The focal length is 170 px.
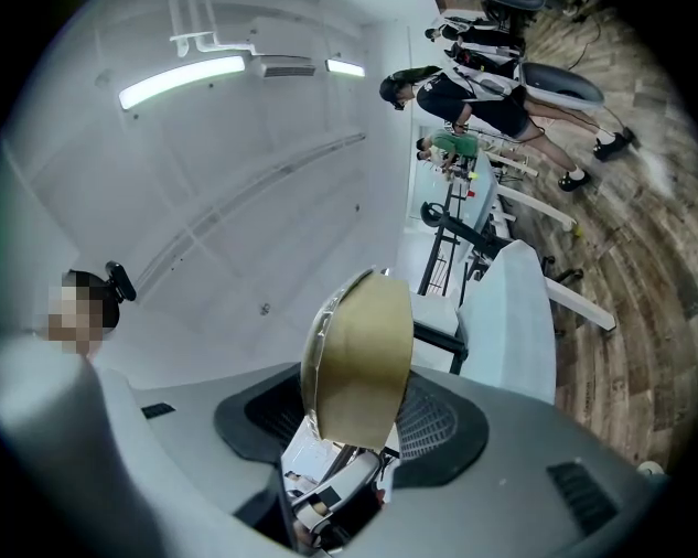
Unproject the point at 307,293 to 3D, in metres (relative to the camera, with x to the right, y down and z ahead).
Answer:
(-0.894, 0.318, 3.482)

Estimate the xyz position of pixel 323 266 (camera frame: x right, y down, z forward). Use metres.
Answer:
(-0.569, -0.285, 3.699)

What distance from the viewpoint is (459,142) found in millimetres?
1456

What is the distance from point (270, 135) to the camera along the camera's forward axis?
5.842 ft

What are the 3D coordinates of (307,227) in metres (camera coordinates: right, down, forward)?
(-0.787, -0.964, 3.004)

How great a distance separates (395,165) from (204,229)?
13.942ft

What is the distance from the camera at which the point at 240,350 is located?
2.383 metres

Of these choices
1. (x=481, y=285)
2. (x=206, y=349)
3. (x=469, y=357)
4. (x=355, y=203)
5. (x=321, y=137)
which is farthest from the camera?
(x=355, y=203)

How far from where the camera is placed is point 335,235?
3770 mm

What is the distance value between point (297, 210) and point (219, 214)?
1.293 m

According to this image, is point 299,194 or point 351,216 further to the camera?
point 351,216

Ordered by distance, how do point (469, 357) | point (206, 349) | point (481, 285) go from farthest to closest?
1. point (206, 349)
2. point (481, 285)
3. point (469, 357)

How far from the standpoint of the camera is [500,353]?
29.0 cm

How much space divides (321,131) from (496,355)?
3697 mm

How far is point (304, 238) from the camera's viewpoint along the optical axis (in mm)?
3038

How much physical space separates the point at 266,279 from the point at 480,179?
2968mm

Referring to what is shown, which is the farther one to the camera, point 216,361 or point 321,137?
point 321,137

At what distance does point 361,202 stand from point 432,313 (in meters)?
4.281

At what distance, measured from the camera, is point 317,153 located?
2566 millimetres

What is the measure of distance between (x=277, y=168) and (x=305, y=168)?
0.602 metres

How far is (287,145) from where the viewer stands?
2048 mm

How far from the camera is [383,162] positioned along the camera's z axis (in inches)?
151.43

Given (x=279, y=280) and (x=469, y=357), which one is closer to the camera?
(x=469, y=357)
